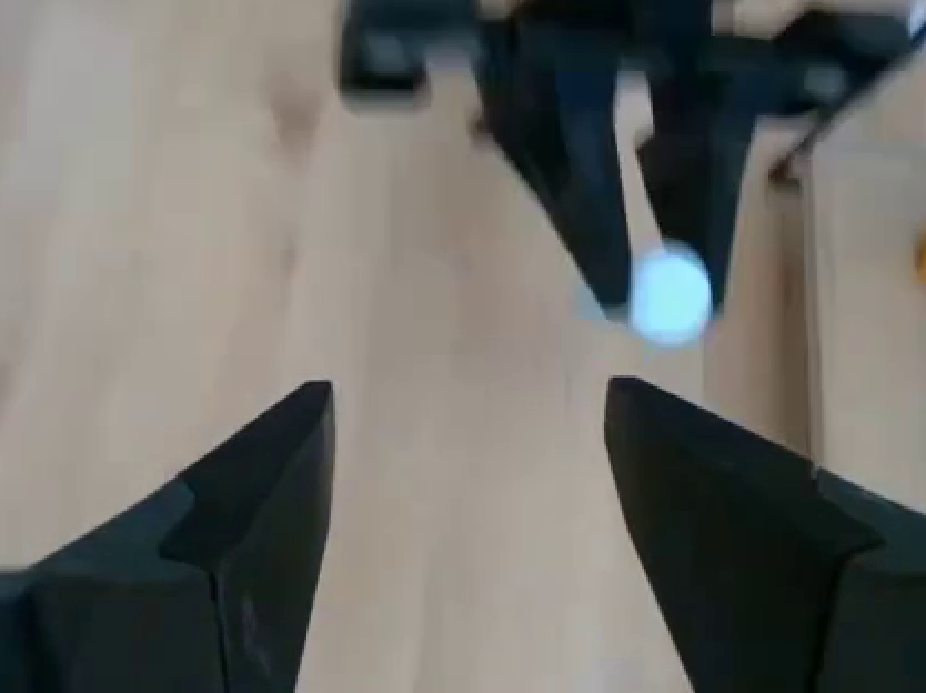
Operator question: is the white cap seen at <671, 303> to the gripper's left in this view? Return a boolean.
False
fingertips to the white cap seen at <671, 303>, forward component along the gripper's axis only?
I'd say 0.099 metres.
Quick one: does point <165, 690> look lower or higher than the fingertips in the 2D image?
Point <165, 690> is lower in the 2D image.
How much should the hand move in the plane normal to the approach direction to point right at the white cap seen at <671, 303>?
It's 0.065 metres to the right and 0.024 metres down.
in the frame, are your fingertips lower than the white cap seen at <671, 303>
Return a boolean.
True.
